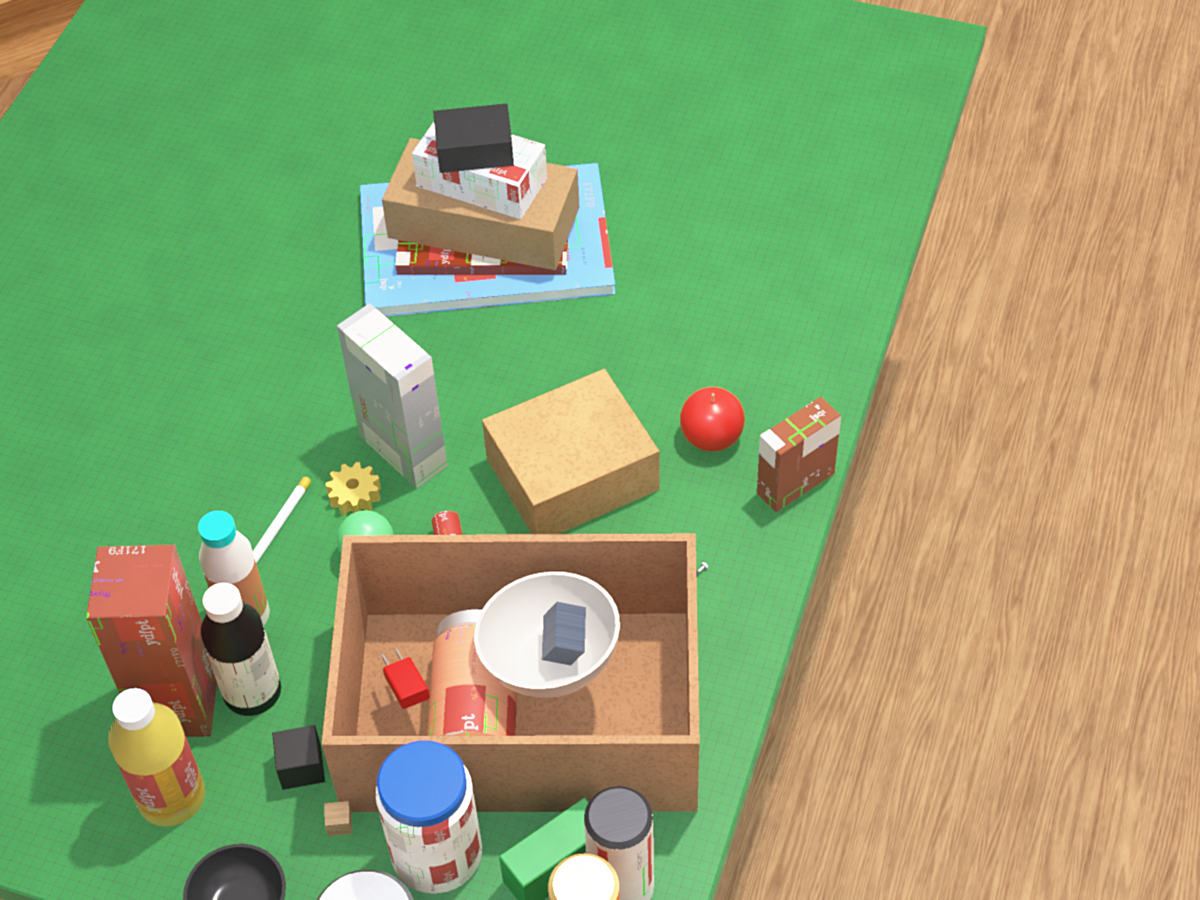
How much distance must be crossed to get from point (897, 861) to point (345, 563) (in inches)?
38.35

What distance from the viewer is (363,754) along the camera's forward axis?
5.316 ft

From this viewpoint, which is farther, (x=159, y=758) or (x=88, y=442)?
(x=88, y=442)

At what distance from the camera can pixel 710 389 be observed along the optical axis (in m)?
1.894

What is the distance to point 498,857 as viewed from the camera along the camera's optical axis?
1675mm

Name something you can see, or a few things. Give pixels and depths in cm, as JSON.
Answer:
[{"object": "block", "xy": [338, 818], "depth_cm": 167.8}]

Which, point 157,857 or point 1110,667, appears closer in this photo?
point 157,857

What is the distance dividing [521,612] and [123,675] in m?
0.335

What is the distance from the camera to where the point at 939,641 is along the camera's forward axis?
2.573 m

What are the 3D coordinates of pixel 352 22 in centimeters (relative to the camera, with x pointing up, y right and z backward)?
(48.4, -28.0, -228.6)

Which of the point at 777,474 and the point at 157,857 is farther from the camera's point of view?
the point at 777,474

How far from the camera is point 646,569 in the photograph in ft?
5.741

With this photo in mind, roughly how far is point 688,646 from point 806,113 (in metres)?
0.753

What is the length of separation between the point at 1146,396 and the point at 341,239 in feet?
4.106

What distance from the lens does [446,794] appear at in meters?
1.562

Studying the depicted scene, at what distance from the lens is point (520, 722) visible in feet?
5.730

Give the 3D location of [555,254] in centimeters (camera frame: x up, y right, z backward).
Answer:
(19.4, -4.4, -200.2)

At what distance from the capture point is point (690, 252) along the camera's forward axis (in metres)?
2.067
